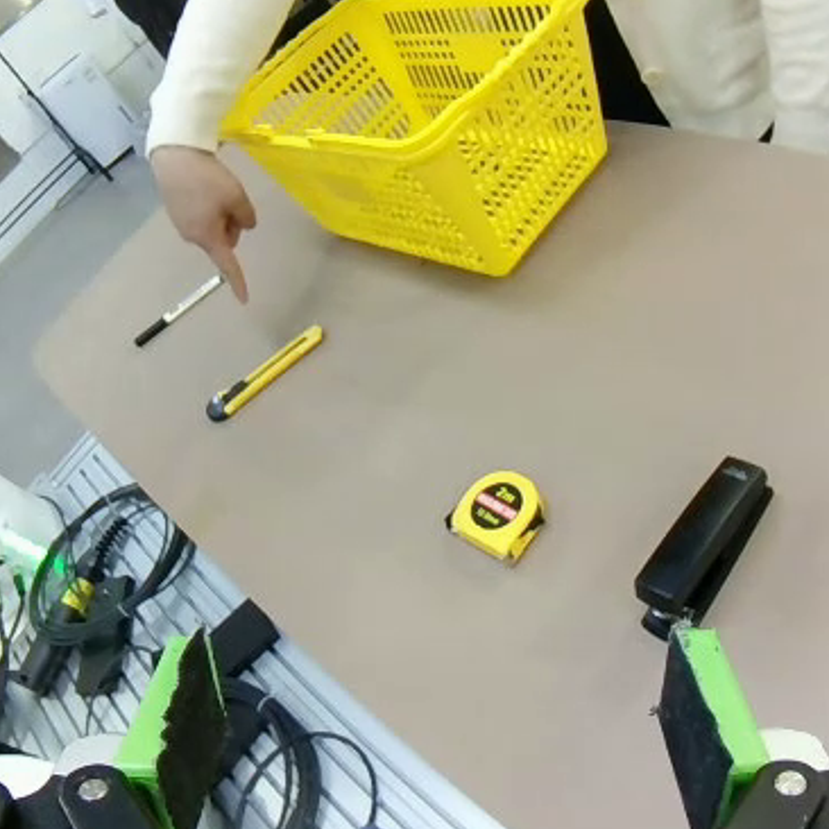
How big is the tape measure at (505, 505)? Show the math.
True size ≈ 5.9 cm
Endpoints: (477, 546), (525, 478)
Size in the image = sqrt((525 - 477)^2 + (546 - 478)^2) = 83 px
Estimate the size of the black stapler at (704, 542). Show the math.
True size ≈ 11.8 cm
Endpoints: (648, 628), (755, 467)
Size in the image = sqrt((755 - 648)^2 + (628 - 467)^2) = 193 px
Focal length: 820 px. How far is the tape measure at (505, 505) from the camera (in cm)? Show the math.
Distance from the camera = focal length * true size / size in the image = 820 * 5.9 / 83 = 58.3 cm
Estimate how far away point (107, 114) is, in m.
4.18
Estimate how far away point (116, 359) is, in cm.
99.6
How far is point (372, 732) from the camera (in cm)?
69.1
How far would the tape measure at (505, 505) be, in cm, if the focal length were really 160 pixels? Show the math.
Distance from the camera = focal length * true size / size in the image = 160 * 5.9 / 83 = 11.4 cm
